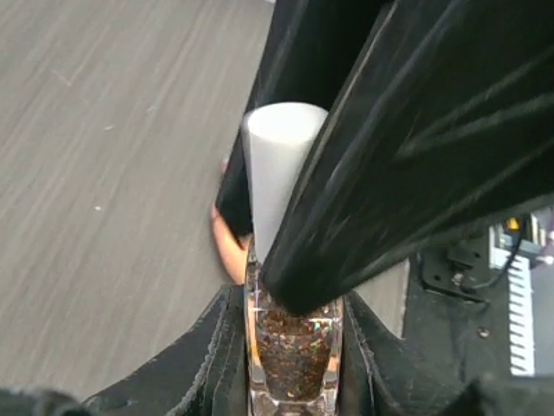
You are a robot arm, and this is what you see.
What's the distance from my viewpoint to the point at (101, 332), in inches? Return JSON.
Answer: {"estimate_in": 16.8}
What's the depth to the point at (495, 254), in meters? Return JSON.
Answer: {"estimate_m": 0.541}
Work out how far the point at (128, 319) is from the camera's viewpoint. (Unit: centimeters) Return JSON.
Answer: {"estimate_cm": 43.6}
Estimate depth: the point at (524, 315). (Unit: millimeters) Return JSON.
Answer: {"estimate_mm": 508}
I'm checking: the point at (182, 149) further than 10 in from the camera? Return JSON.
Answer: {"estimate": true}
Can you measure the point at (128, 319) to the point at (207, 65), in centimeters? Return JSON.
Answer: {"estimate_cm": 31.1}
